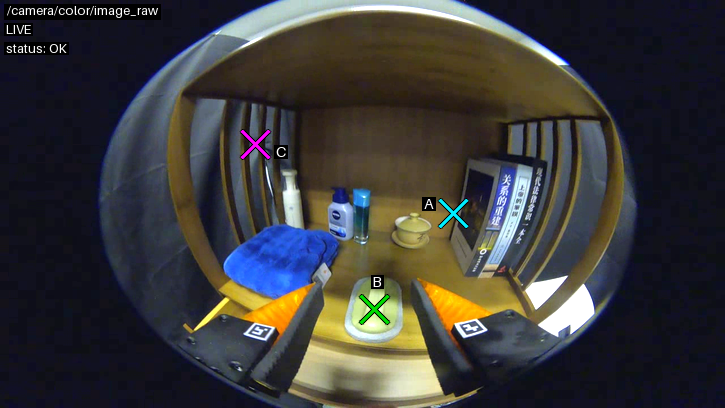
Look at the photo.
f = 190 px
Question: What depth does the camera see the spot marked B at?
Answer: Approx. 19.3 cm

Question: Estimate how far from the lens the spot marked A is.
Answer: Approx. 45.1 cm

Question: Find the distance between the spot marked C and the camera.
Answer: Approx. 30.7 cm

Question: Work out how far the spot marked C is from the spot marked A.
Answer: Approx. 50.6 cm

